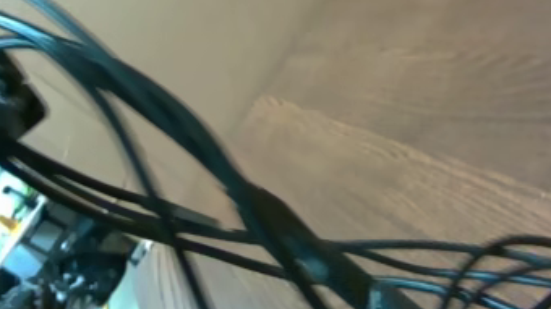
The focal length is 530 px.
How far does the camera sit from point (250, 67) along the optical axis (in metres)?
1.010

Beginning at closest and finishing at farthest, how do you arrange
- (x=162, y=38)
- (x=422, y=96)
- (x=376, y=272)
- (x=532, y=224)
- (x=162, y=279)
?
(x=532, y=224) < (x=376, y=272) < (x=422, y=96) < (x=162, y=279) < (x=162, y=38)

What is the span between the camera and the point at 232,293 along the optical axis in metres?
0.679

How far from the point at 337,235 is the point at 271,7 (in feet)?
1.841

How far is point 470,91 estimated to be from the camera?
54.2 cm

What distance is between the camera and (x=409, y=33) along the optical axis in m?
0.702

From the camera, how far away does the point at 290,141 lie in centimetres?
79.1

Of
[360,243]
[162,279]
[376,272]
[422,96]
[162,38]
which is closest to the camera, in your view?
[376,272]

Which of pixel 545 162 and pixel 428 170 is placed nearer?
pixel 545 162

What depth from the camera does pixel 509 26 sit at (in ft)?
1.805

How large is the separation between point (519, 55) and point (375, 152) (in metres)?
0.177

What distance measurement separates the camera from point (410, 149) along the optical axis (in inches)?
22.15

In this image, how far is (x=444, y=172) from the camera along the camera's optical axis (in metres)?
0.505

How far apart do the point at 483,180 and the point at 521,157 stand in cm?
3.5

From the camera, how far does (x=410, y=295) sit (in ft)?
1.501

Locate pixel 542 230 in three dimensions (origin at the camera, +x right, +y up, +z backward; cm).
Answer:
(18.7, -5.3, -39.8)

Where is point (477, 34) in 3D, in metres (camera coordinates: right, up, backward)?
(0.217, 0.131, -0.587)

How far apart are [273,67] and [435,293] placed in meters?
0.664

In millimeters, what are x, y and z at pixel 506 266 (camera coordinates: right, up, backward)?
(165, -80, -404)

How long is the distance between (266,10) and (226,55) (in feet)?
0.383

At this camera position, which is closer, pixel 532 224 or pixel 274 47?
pixel 532 224

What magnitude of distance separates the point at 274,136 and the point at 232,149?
134 mm

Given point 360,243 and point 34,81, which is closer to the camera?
point 360,243
